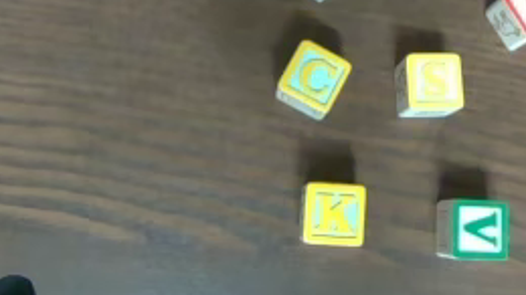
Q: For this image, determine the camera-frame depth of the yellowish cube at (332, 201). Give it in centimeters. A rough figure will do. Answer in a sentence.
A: From the viewpoint of this photo, the yellowish cube at (332, 201) is 33 centimeters away.
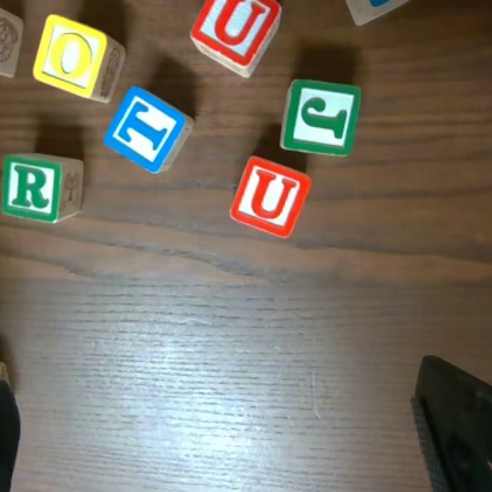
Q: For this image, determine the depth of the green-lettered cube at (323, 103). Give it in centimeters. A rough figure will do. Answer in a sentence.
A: From the viewpoint of this photo, the green-lettered cube at (323, 103) is 19 centimeters away.
